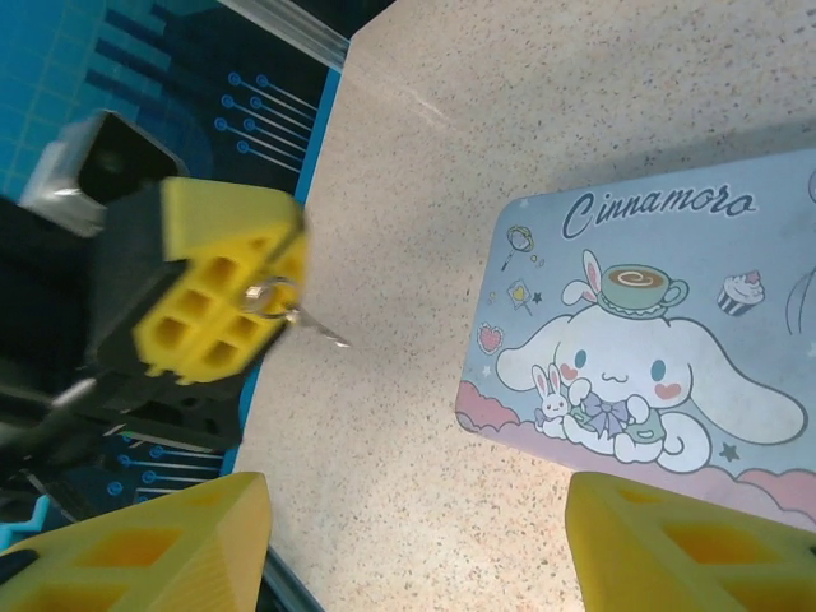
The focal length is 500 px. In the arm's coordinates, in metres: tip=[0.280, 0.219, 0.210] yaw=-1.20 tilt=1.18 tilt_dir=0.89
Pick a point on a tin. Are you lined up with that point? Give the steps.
Tin: at (650, 344)
Going straight down, the gripper lands at: (788, 528)
Gap right in the image ≈ -0.004 m
Gap up in the image ≈ 0.064 m
Image right, in the arm's axes = (cos(yaw), sin(yaw)) = (cos(-1.20), sin(-1.20)) = (0.362, -0.932)
Image up, in the arm's axes = (-sin(yaw), cos(yaw)) = (0.932, 0.362)
Move = gap right · image right + gap up · image up = -0.004 · (0.362, -0.932) + 0.064 · (0.932, 0.362) = (0.058, 0.027) m
Goal = tip + move = (0.280, 0.219) + (0.058, 0.027) = (0.338, 0.246) m
Distance to move = √(0.058² + 0.027²) = 0.064 m
Lined up (within 0.02 m)? 0.064 ≥ 0.02, so no
